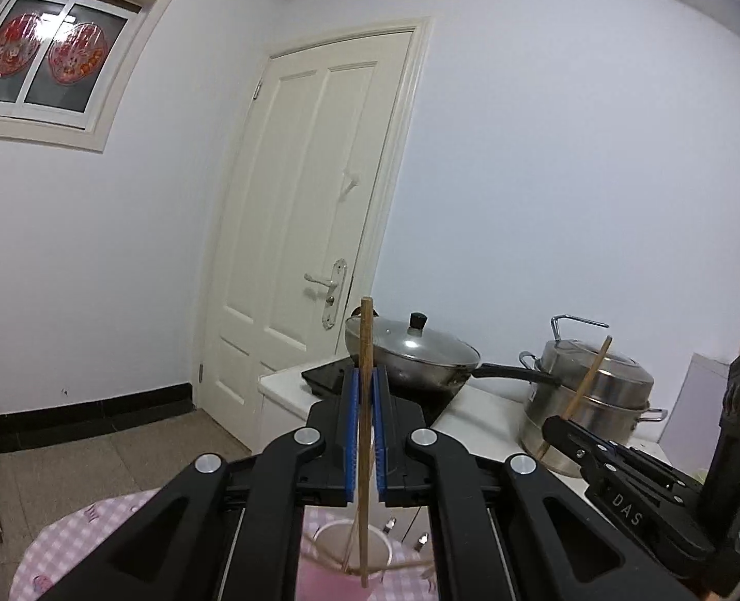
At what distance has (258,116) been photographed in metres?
1.308

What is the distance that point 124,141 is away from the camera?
935 millimetres

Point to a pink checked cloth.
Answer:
(63, 555)

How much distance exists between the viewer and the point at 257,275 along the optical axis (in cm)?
130.7

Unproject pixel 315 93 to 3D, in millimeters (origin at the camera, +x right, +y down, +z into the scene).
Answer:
(-231, -888, 1150)

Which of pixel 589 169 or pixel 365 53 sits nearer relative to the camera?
pixel 589 169

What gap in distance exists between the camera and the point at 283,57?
1242mm

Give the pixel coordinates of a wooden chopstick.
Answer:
(366, 338)

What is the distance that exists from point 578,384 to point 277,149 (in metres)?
1.360

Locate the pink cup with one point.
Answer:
(335, 581)

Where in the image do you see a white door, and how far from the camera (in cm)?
(311,224), 115.5 cm

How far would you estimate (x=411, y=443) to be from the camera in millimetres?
75

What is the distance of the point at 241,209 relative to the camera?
4.446ft

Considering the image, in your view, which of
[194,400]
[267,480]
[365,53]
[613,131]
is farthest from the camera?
[194,400]

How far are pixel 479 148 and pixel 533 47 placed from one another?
478 millimetres

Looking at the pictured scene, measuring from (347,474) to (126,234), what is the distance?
1521 millimetres

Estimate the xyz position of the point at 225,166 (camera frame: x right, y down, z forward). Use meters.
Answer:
(-0.727, -0.675, 1.397)

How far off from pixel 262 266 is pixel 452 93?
3.285ft

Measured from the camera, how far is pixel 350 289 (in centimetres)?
107.8

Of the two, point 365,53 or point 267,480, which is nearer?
point 267,480

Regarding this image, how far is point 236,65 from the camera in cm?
123.3
